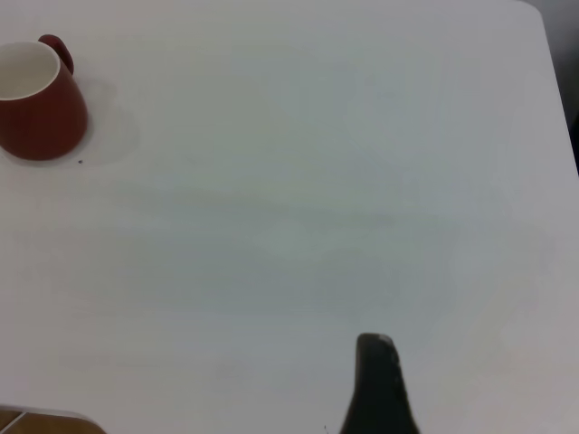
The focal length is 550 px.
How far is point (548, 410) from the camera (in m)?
0.46
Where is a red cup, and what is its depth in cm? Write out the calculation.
Location: (42, 108)
Edge pixels: (43, 35), (43, 159)
Apparent size = 159 - 35 = 124 px
Physical size ≈ 12.3 cm
Depth = focal length × physical size / apparent size = 550 × 12.3 / 124 = 54.6 cm
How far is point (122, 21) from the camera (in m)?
0.67
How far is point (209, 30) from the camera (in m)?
0.67
